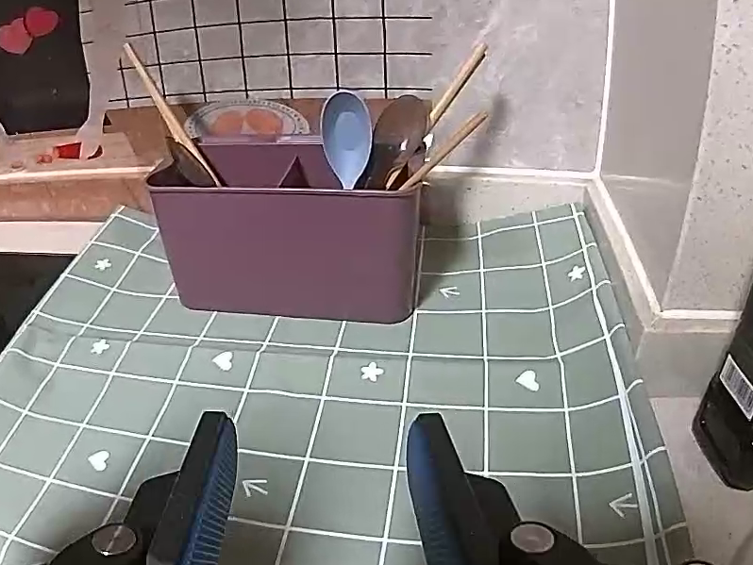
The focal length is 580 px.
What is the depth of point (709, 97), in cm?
23.5
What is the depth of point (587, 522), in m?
0.257
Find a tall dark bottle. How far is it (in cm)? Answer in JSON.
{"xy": [750, 406], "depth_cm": 23.7}
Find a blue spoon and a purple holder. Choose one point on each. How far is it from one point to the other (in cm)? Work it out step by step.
Blue spoon: at (347, 121), depth ≈ 37.7 cm
Purple holder: at (253, 244), depth ≈ 39.4 cm
Difference in the image plane ≈ 10.4 cm
Depth difference = 39.4 - 37.7 = 1.7 cm
Distance = sqrt(difference in the image plane^2 + depth difference^2) = sqrt(10.4^2 + 1.7^2) = 10.5 cm
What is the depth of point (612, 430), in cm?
29.5
